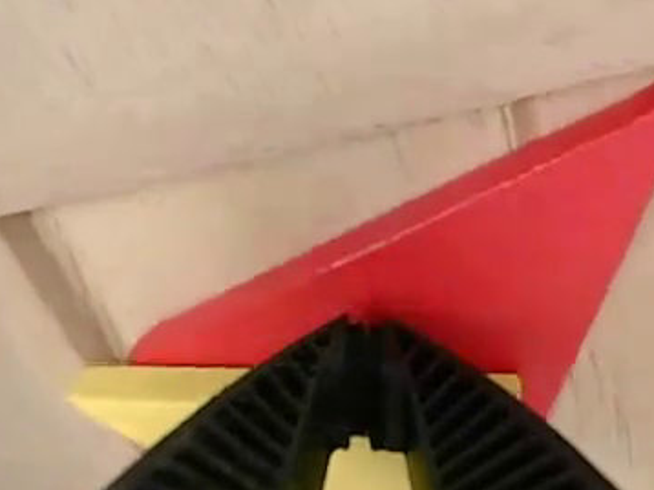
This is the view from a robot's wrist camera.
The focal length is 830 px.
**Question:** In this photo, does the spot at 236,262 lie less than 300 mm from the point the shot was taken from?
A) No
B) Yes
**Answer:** B

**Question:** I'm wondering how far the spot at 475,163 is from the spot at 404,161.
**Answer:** 10 mm

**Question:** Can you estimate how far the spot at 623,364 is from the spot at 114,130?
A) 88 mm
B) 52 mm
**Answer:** A

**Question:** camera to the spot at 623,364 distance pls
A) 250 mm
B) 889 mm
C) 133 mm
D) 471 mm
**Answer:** C

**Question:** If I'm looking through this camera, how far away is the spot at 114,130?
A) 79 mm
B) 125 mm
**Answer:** B

